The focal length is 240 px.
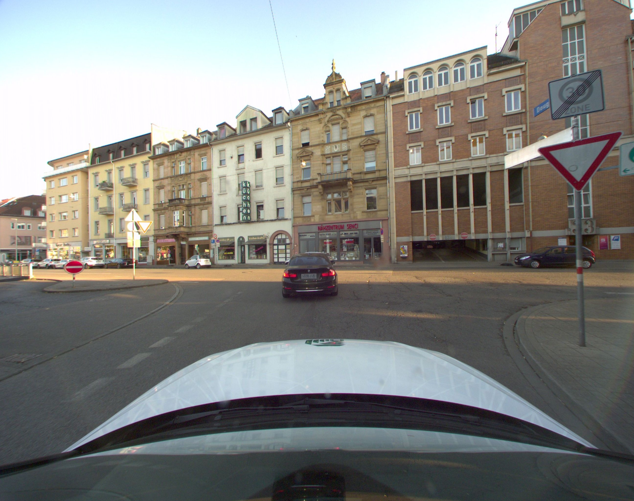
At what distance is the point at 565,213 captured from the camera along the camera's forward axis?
19.0 m

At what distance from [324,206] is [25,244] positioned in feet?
244

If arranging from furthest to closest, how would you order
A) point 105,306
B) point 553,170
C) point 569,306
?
point 105,306 > point 569,306 > point 553,170

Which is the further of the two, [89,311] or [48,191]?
[48,191]

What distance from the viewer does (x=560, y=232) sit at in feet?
62.6

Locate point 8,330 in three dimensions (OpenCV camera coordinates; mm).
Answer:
(-6891, 1776, 5221)

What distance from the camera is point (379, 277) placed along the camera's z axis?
1189cm

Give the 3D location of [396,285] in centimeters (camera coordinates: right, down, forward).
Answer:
(293, 141, 927)

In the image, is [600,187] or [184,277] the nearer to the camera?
[184,277]

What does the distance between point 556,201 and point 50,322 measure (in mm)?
29377

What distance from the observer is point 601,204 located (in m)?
18.2

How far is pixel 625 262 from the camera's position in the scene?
1712 centimetres

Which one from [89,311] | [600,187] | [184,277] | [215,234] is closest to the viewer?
[89,311]

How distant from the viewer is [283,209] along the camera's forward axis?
3111 centimetres

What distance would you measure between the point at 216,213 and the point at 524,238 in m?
33.0

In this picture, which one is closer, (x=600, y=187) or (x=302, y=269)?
(x=302, y=269)

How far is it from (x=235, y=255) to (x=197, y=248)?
23.2 feet

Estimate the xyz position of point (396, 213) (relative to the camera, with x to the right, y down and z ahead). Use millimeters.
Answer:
(7425, -3475, 23388)

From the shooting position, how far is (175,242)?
33518 millimetres

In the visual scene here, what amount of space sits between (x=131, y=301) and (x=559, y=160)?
1170 centimetres

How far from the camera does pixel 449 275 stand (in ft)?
39.7

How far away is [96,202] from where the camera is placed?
4071cm

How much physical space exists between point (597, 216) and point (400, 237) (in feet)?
47.8
